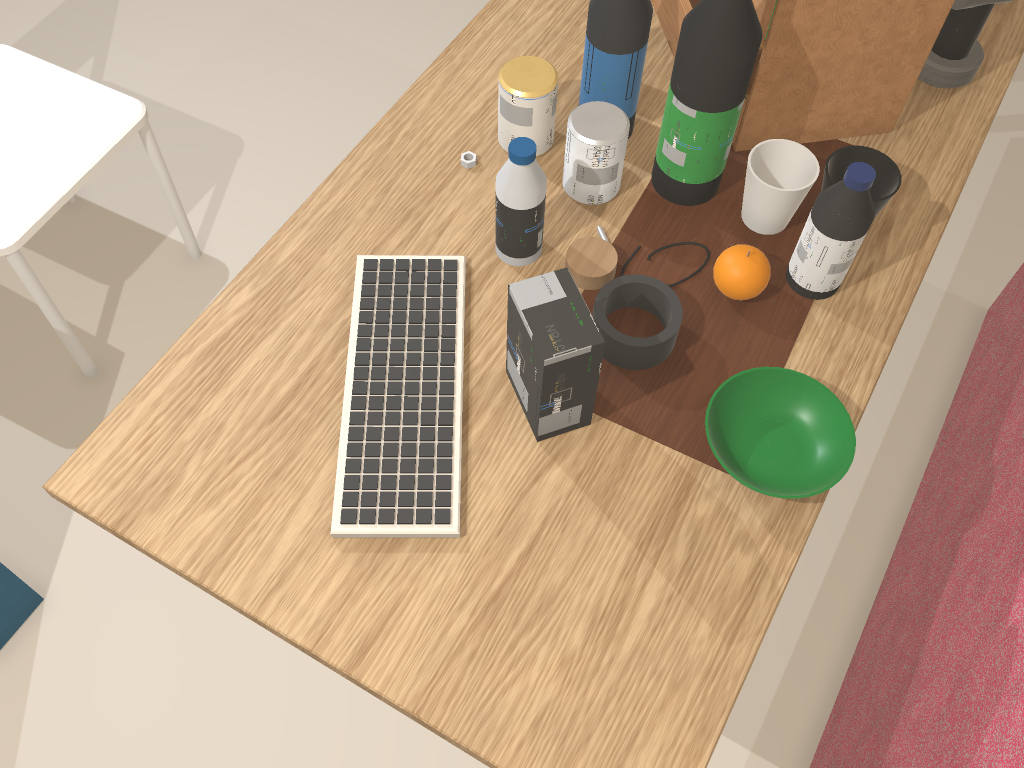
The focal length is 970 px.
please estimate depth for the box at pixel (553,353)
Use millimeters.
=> 912 millimetres
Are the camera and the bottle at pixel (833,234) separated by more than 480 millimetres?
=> Yes
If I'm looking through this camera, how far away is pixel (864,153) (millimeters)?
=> 1182 millimetres
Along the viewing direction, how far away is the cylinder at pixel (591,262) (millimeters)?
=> 1145 millimetres
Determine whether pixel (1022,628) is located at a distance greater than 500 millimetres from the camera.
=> Yes
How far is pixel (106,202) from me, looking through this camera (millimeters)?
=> 2419 millimetres
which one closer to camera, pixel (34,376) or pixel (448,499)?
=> Pixel (448,499)
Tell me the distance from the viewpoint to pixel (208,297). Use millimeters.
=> 2273 millimetres
